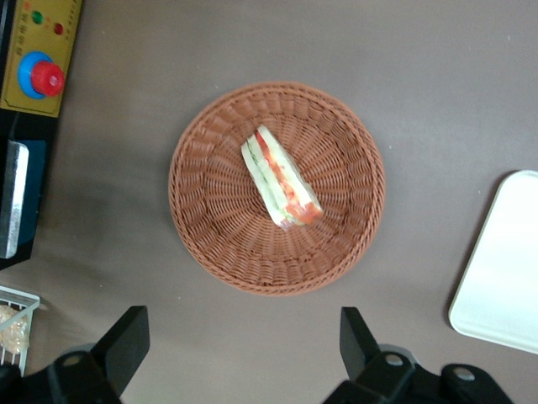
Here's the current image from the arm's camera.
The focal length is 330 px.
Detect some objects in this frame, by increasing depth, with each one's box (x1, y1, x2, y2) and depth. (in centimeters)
wrapped sandwich: [241, 126, 323, 230], 37.4 cm
brown wicker basket: [169, 82, 384, 295], 49.9 cm
white plastic tray: [449, 171, 538, 354], 50.7 cm
white wire basket: [0, 285, 40, 375], 54.7 cm

